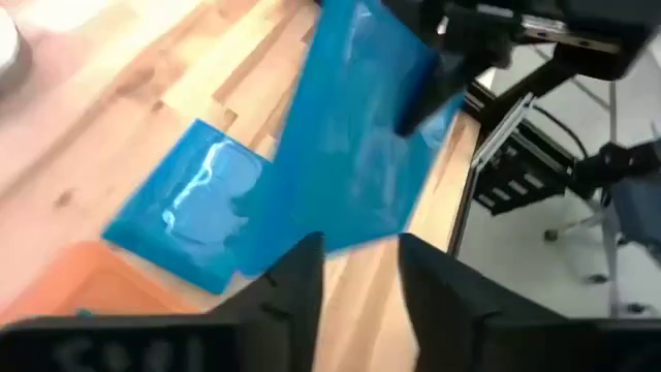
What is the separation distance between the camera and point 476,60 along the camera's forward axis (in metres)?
0.202

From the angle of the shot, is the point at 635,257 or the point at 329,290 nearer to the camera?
the point at 329,290

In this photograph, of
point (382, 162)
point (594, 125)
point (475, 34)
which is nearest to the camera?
point (475, 34)

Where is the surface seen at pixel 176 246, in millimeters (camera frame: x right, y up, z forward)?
(-170, -62, 361)

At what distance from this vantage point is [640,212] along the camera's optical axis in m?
1.558

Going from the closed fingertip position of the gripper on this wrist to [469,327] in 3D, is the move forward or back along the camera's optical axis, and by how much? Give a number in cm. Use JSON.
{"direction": "back", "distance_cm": 4.6}

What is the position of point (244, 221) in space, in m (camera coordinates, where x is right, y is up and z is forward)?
(-0.106, -0.039, 0.398)

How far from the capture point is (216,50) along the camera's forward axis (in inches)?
18.57

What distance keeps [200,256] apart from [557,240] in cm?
209.7

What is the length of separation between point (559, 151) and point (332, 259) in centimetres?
54.7

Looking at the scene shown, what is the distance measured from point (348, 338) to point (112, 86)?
0.417 m

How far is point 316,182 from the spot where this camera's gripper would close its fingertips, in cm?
8.9

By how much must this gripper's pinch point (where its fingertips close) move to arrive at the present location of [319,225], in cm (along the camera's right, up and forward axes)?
(-1.9, -0.4, 9.9)

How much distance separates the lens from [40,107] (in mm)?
361

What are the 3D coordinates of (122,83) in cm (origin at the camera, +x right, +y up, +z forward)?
(-25.8, 13.0, 40.5)

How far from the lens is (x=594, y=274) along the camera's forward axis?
1.906 meters

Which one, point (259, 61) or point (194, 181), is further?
point (259, 61)

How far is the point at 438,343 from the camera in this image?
3.03 inches

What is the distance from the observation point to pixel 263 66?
1.619ft

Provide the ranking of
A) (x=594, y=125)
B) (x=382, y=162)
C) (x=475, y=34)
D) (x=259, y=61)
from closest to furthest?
(x=475, y=34) → (x=382, y=162) → (x=259, y=61) → (x=594, y=125)

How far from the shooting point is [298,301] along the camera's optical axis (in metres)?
0.064

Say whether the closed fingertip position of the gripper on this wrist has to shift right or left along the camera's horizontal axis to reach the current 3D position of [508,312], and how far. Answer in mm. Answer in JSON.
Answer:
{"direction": "right", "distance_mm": 21}

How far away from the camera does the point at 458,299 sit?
67mm

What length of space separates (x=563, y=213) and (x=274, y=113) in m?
2.124

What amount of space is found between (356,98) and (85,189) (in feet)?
1.076

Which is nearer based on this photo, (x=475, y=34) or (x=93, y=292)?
(x=475, y=34)

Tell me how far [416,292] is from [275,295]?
42 millimetres
